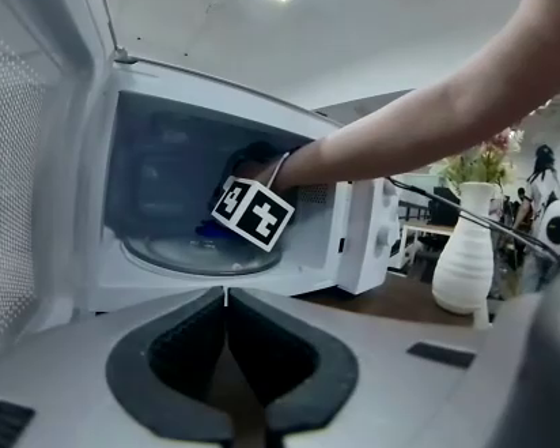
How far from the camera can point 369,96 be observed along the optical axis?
2.261 metres

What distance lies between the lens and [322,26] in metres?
2.348

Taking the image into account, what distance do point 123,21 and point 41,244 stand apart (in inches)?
183.08

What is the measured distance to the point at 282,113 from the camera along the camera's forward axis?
21.7cm

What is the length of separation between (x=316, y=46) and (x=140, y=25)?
317.7cm

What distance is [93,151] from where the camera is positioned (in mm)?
105

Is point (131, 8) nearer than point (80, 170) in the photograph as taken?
No

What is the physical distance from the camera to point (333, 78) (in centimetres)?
250.5

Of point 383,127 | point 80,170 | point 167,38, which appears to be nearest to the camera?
point 80,170

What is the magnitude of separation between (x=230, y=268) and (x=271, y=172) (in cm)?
13.9

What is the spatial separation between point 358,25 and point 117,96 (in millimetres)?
3444

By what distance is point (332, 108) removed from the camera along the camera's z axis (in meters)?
2.720

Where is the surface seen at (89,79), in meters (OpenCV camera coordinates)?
(-0.110, -0.084, 0.068)

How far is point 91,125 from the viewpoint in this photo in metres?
0.090

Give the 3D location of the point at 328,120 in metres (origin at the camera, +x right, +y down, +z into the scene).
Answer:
(0.071, -0.137, 0.262)

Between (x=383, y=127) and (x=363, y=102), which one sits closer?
(x=383, y=127)

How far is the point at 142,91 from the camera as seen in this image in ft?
0.411

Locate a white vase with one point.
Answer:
[465,264]
